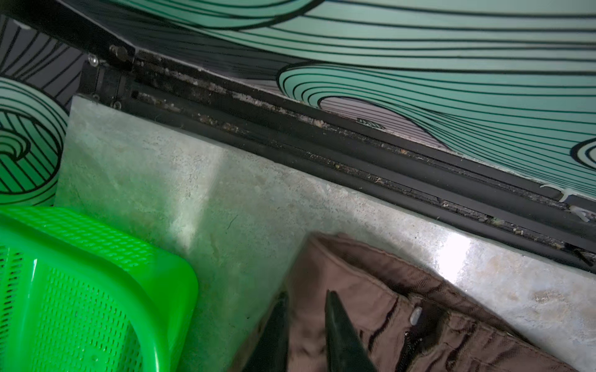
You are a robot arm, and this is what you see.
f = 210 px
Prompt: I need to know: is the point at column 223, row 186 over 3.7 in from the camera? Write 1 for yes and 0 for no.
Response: 1

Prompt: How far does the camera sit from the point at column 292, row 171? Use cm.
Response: 21.2 cm.

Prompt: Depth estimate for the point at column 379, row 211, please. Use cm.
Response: 20.5 cm.

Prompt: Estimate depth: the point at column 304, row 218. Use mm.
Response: 214 mm.

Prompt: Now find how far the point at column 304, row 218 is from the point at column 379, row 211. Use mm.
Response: 74 mm.

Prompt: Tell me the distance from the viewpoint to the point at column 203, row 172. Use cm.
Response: 22.3 cm.

